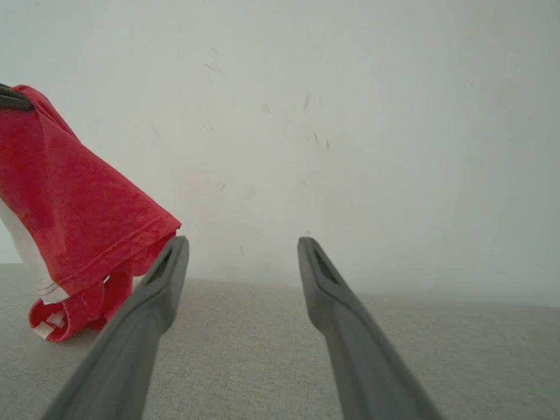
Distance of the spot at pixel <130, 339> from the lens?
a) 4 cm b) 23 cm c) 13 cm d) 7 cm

d

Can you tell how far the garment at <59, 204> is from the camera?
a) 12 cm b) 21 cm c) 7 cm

b

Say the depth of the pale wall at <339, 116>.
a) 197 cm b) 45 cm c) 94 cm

b

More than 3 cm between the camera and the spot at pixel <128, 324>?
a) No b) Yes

b

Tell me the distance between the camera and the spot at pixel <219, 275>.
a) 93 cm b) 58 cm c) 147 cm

b

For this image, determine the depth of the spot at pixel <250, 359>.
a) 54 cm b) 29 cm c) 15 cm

b

